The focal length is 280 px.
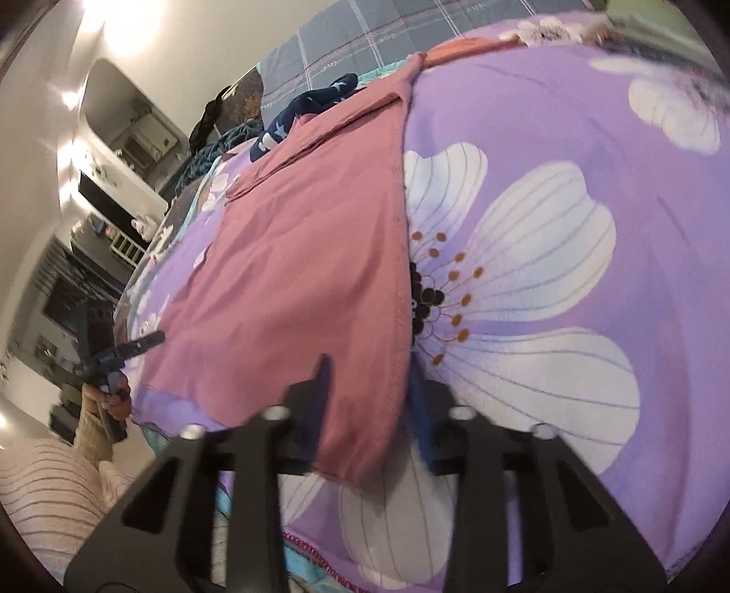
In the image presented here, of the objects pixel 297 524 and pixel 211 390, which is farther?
pixel 211 390

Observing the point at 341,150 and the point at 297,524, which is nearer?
the point at 297,524

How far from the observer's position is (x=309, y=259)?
205 mm

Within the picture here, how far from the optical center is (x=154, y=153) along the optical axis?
292.2cm

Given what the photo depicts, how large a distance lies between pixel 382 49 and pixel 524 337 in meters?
1.109

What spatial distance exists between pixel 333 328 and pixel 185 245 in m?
0.783

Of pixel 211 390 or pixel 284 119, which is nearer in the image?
pixel 211 390

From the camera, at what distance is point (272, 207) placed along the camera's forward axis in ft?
1.008

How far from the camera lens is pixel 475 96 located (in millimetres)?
198

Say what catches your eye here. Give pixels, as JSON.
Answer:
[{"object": "sink counter", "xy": [114, 160]}]

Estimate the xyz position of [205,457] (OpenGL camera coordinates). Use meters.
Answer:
(-0.046, -0.048, -0.060)

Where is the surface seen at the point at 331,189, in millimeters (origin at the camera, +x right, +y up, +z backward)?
(-32, 94, -250)

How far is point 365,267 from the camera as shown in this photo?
0.545 ft

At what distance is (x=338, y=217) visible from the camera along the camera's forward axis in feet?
0.698

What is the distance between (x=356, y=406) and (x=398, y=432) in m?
0.024

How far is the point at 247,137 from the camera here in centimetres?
114.2

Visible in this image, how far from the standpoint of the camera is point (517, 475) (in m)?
0.062

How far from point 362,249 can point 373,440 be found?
0.113m
